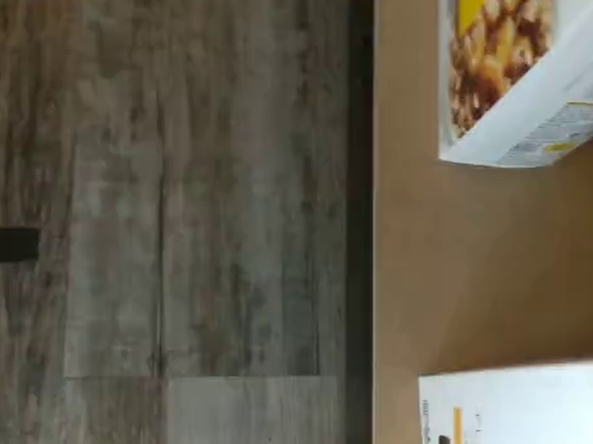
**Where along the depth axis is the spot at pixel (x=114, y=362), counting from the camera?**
41.3 cm

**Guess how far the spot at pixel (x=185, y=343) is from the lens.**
41.9 cm

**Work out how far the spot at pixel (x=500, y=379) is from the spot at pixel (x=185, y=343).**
21.7 cm

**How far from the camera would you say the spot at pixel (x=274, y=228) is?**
43.9 cm

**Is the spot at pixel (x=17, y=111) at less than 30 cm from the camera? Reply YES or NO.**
NO

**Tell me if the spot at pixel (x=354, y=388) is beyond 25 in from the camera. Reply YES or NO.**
NO

